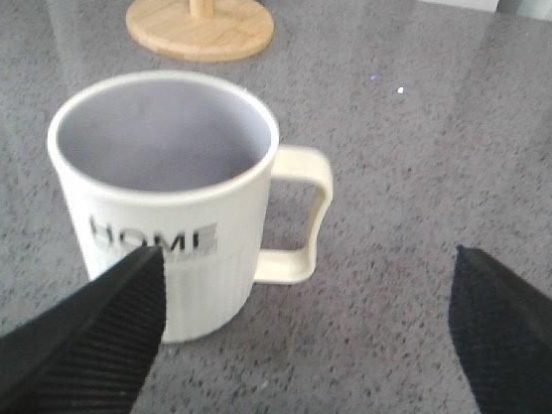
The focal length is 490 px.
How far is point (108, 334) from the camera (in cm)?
8.6
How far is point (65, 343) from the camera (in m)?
0.07
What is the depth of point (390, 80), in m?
0.43
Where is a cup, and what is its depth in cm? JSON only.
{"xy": [167, 158], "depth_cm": 24.3}
